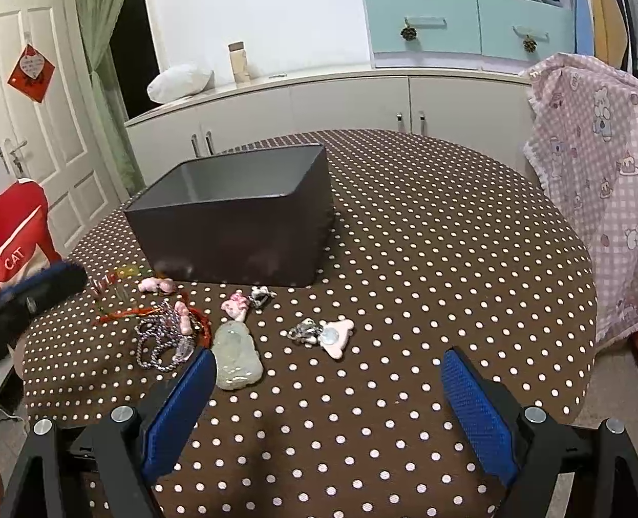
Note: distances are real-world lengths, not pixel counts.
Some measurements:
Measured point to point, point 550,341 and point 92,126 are 257.3 cm apart.
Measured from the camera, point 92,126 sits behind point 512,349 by 156.6 cm.
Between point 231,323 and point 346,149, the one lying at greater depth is point 346,149.
